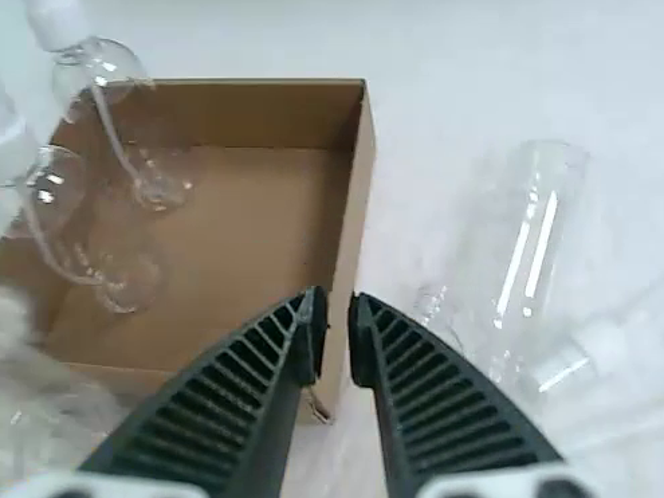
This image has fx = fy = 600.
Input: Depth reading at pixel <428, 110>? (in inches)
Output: 13.3 inches
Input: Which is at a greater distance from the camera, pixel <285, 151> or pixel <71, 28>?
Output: pixel <285, 151>
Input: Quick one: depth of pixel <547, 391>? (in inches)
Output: 10.0 inches
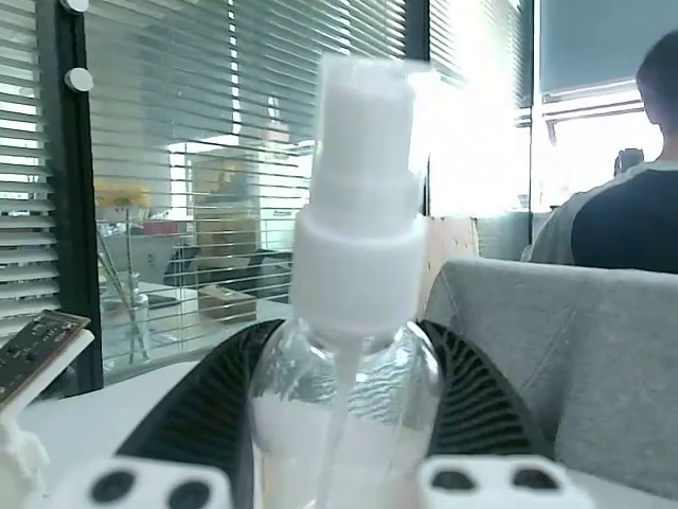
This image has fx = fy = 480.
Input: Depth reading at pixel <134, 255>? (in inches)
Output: 32.5 inches
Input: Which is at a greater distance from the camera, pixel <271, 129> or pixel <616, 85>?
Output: pixel <616, 85>
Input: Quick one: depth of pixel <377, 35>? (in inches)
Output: 50.5 inches
